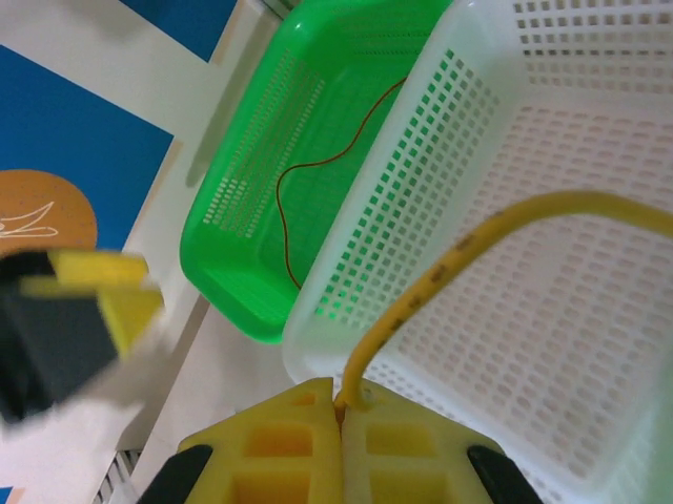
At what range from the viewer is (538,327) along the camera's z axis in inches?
12.35

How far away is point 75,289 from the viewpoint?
192 mm

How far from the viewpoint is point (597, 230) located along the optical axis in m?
0.31

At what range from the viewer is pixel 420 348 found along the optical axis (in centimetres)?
37.2

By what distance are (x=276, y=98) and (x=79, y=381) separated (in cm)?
42.7

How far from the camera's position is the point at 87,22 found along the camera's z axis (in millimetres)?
457

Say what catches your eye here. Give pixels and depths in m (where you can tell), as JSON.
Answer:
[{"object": "thin yellow-tan flexible cable", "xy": [442, 275]}, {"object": "white perforated plastic basket", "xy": [421, 156], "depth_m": 0.354}]

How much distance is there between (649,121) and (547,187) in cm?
8.1

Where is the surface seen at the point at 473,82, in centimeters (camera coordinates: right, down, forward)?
(12.0, -14.6, 35.3)

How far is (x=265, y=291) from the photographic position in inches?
19.13

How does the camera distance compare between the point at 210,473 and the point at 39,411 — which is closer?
the point at 210,473

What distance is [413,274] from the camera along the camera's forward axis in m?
0.39

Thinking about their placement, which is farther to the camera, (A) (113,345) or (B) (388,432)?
(A) (113,345)

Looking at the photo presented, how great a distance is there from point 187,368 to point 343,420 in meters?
0.59

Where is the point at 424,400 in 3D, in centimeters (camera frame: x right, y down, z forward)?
(7.3, 12.1, 33.6)

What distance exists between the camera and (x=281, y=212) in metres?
0.55

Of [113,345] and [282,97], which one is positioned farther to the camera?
[282,97]

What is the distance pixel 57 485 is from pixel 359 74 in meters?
0.74
